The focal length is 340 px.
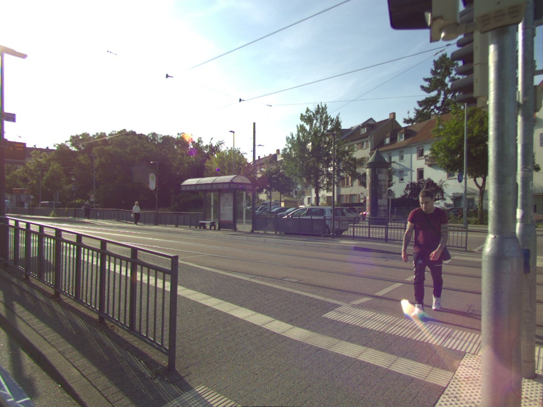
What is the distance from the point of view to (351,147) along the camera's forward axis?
59.3 metres

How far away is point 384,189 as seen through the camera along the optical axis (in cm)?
2395

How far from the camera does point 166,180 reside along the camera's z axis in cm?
4581

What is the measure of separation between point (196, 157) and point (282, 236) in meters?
45.2

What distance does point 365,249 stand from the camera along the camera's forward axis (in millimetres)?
11159

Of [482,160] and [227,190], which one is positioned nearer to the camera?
[227,190]

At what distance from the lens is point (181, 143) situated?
64.9 m

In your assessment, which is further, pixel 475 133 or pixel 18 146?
pixel 475 133

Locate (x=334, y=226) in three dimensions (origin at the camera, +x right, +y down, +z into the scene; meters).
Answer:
(2.78, 0.99, 15.02)

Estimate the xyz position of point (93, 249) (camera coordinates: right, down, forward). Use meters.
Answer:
(-4.65, 1.18, 8.76)

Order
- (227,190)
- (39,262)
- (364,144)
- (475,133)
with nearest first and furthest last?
(39,262), (227,190), (475,133), (364,144)

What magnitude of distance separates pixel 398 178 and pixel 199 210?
29.6 m

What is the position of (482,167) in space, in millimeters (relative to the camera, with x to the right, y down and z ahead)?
(16992, -2869, 27676)

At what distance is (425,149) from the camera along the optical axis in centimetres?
4603

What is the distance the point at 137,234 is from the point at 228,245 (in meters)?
7.67

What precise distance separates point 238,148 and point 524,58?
47.7 m

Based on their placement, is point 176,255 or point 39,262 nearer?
point 39,262

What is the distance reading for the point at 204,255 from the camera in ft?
33.6

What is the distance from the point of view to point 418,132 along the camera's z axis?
49.0m

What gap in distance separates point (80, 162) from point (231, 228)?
48.0m

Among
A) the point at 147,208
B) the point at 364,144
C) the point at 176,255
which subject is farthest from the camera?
the point at 364,144

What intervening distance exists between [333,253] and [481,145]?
21521 millimetres

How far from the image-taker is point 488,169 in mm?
28108
